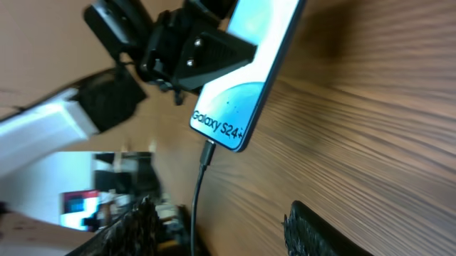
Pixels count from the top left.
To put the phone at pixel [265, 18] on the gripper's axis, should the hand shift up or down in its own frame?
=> up
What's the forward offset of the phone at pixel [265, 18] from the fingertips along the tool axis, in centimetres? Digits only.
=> 12.6
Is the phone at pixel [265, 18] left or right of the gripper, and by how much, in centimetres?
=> 3.0 to the right
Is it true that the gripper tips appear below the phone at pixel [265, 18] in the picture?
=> yes
